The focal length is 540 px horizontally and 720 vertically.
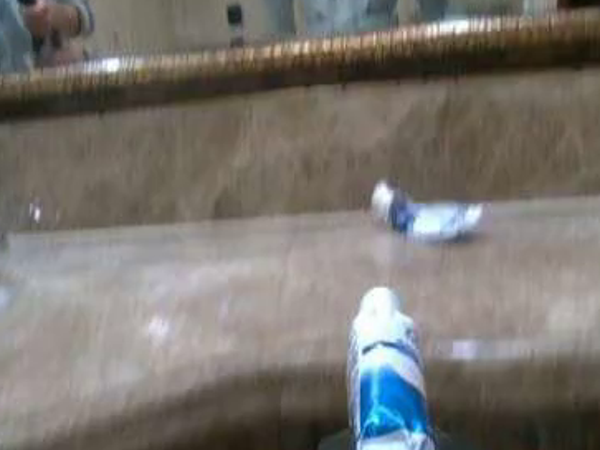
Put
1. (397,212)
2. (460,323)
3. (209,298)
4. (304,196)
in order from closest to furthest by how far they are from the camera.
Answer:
1. (460,323)
2. (209,298)
3. (397,212)
4. (304,196)

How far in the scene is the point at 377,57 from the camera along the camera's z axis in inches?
27.27

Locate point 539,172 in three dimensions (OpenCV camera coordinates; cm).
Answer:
(31.3, -5.2, 67.6)

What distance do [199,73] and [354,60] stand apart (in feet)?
0.677

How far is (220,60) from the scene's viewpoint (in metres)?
0.731

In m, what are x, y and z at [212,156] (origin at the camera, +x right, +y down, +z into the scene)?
(-0.118, -0.069, 0.767)

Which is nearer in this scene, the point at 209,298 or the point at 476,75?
the point at 209,298

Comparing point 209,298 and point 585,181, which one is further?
point 585,181

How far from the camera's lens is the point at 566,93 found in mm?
659

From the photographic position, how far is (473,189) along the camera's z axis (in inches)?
27.40

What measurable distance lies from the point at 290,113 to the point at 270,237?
14.5 centimetres

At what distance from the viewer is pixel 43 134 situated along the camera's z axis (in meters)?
0.813

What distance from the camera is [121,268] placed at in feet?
2.030

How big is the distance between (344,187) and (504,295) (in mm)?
347

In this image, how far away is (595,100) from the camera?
25.67 inches

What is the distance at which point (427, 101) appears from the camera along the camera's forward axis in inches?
27.43

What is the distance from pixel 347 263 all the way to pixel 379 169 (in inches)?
8.37

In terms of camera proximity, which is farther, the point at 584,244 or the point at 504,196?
the point at 504,196

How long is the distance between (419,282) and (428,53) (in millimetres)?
302

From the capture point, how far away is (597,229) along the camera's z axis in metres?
0.539

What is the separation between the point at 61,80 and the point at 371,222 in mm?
446

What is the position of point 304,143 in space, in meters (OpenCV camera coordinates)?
(0.009, -0.081, 0.737)

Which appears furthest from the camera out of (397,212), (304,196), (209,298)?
(304,196)
